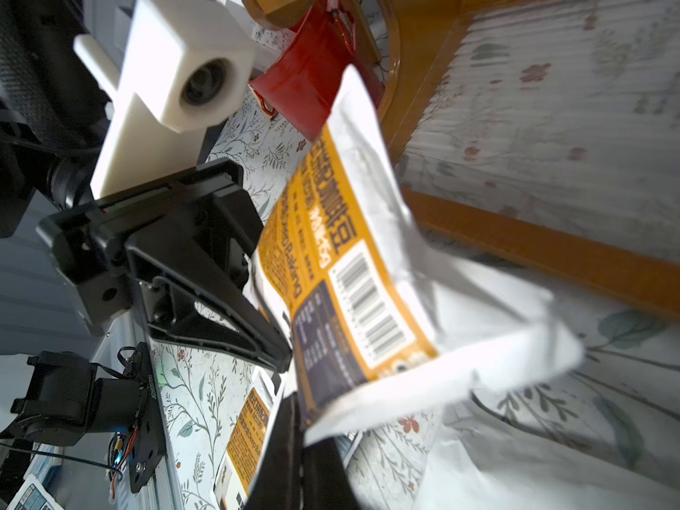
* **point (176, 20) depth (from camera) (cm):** 7.4
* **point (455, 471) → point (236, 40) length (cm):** 21.5
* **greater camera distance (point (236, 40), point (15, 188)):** point (15, 188)
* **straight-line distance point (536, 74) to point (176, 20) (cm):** 23.4
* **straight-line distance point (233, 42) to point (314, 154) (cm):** 4.2
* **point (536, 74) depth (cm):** 21.3
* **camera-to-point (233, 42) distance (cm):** 8.7
